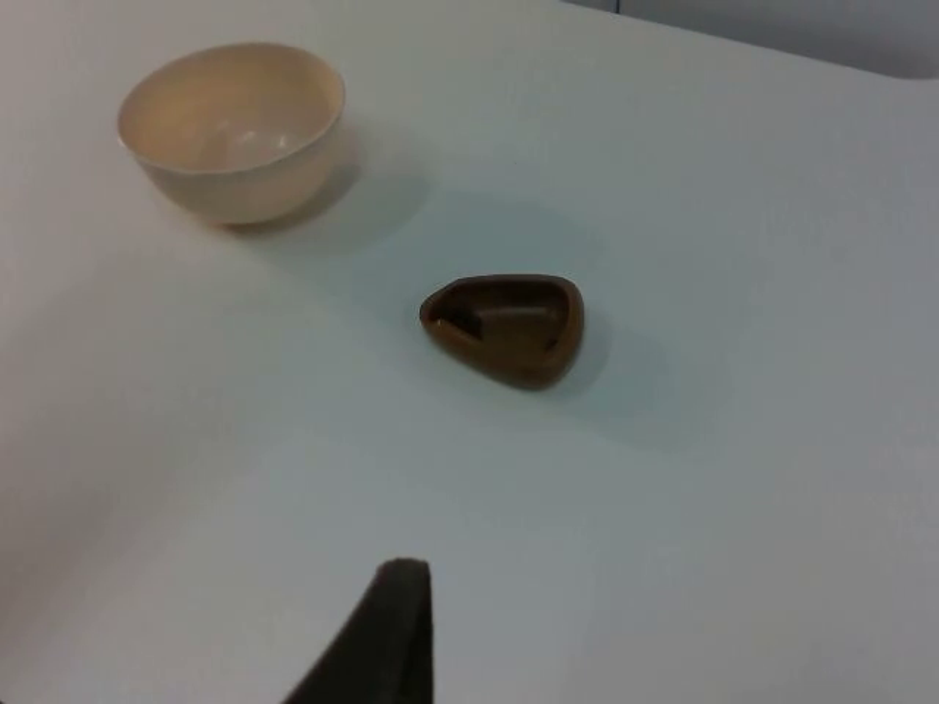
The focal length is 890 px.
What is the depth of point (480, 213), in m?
0.60
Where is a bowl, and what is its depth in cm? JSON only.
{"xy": [229, 125], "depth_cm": 64.1}
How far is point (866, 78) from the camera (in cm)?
67.9
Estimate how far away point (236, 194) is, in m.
0.55
